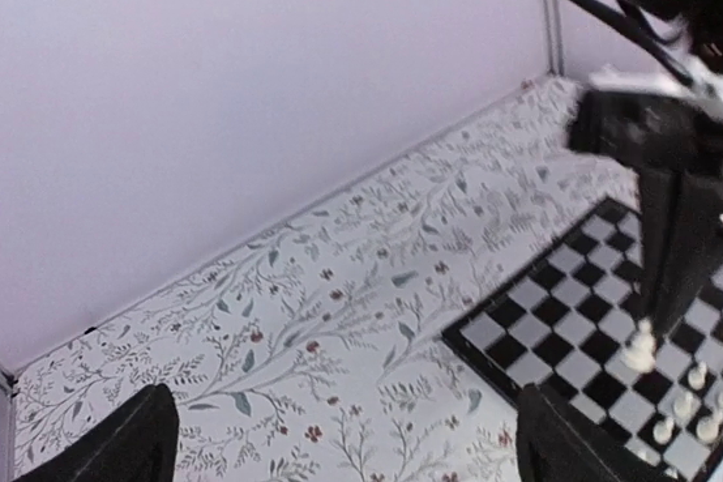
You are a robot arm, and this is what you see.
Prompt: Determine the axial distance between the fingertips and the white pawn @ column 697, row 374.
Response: 0.120m

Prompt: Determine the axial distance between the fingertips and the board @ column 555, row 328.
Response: 0.221m

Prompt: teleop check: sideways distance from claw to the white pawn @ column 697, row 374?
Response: right 0.303m

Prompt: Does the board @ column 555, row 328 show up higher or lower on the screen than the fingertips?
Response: higher

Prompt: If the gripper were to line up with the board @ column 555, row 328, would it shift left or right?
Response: right

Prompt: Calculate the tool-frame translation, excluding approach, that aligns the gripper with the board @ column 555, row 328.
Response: right 0.198m, down 0.194m

